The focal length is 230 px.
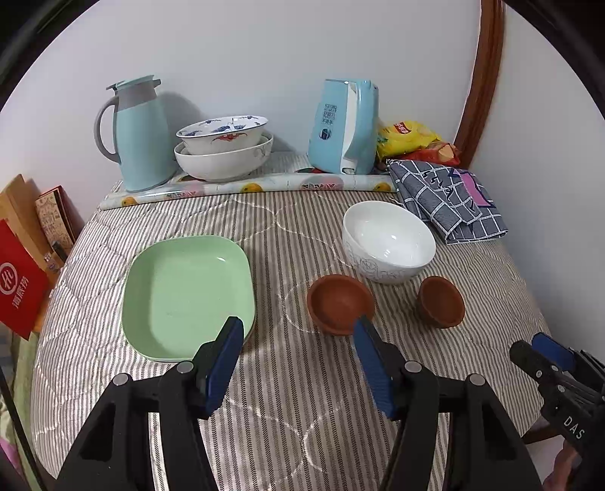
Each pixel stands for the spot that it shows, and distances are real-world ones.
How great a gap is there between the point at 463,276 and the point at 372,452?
0.291 metres

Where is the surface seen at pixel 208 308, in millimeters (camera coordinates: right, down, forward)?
(-97, 49, 235)

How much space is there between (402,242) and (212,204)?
1.008 feet

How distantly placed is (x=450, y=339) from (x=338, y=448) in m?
0.188

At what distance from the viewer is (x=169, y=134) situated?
1.239ft

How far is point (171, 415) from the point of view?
50 mm

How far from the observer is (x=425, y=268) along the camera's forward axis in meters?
0.309

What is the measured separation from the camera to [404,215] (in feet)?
0.981

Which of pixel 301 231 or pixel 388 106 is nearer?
pixel 301 231

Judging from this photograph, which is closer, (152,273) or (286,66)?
(152,273)

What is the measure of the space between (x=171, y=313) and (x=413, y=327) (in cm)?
27.8

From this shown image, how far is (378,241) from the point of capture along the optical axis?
31.3cm

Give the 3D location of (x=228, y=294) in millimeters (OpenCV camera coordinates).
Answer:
(-77, 34, 247)

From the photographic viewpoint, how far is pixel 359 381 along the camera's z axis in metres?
0.206

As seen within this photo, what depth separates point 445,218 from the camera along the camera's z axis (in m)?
0.318

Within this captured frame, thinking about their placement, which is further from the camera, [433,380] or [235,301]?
[235,301]

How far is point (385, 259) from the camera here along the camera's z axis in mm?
308
